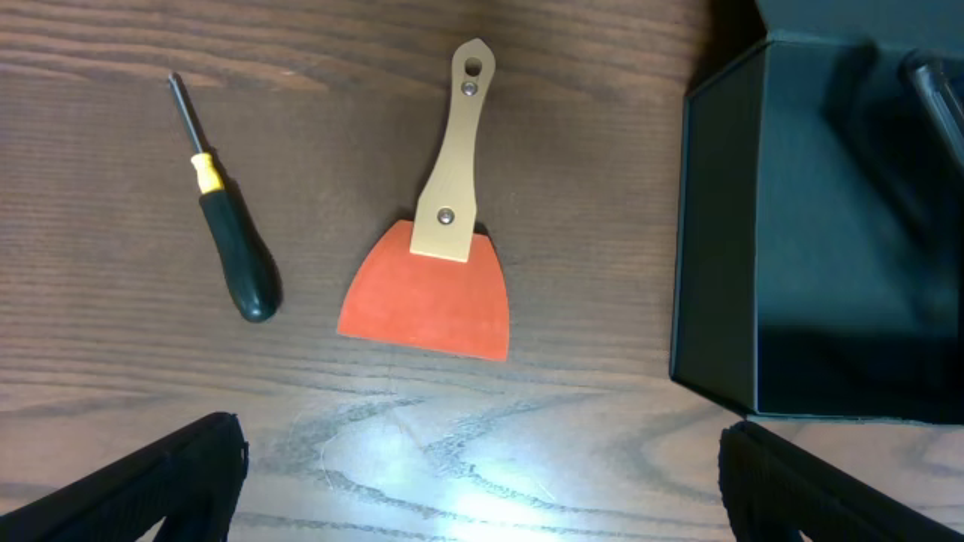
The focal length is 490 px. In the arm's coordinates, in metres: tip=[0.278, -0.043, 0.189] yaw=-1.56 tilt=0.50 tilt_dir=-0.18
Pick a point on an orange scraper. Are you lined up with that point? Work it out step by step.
Orange scraper: pixel (427, 300)
Going straight down, the gripper lands at: (449, 340)
Gap right in the image ≈ -0.014 m
Gap up in the image ≈ 0.023 m
Image right, in the arm's axes = (cos(yaw), sin(yaw)) = (cos(-1.56), sin(-1.56)) = (0.011, -1.000)
Image up, in the arm's axes = (-sin(yaw), cos(yaw)) = (1.000, 0.011)
Move = gap right × image right + gap up × image up = -0.014 × (0.011, -1.000) + 0.023 × (1.000, 0.011) = (0.023, 0.014) m
Target = tip + move = (0.278, -0.043) + (0.023, 0.014) = (0.301, -0.029) m
Length of the move = √(0.023² + 0.014²) = 0.027 m
Lined up (within 0.02 m)? 0.027 ≥ 0.02, so no
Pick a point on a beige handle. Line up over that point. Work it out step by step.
Beige handle: pixel (446, 200)
Going straight down, the gripper lands at: (449, 340)
Gap right in the image ≈ -0.003 m
Gap up in the image ≈ 0.079 m
Image right, in the arm's axes = (cos(yaw), sin(yaw)) = (cos(-1.56), sin(-1.56)) = (0.011, -1.000)
Image up, in the arm's axes = (-sin(yaw), cos(yaw)) = (1.000, 0.011)
Move = gap right × image right + gap up × image up = -0.003 × (0.011, -1.000) + 0.079 × (1.000, 0.011) = (0.079, 0.004) m
Target = tip + move = (0.278, -0.043) + (0.079, 0.004) = (0.357, -0.039) m
Length of the move = √(0.079² + 0.004²) = 0.079 m
Already lined up (within 0.02 m)? 0.079 ≥ 0.02, so no
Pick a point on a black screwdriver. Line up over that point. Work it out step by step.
Black screwdriver: pixel (246, 262)
Going straight down, the gripper lands at: (449, 340)
Gap right in the image ≈ -0.113 m
Gap up in the image ≈ 0.042 m
Image right, in the arm's axes = (cos(yaw), sin(yaw)) = (cos(-1.56), sin(-1.56)) = (0.011, -1.000)
Image up, in the arm's axes = (-sin(yaw), cos(yaw)) = (1.000, 0.011)
Move = gap right × image right + gap up × image up = -0.113 × (0.011, -1.000) + 0.042 × (1.000, 0.011) = (0.041, 0.113) m
Target = tip + move = (0.278, -0.043) + (0.041, 0.113) = (0.319, 0.070) m
Length of the move = √(0.041² + 0.113²) = 0.120 m
Already lined up (within 0.02 m)? 0.120 ≥ 0.02, so no
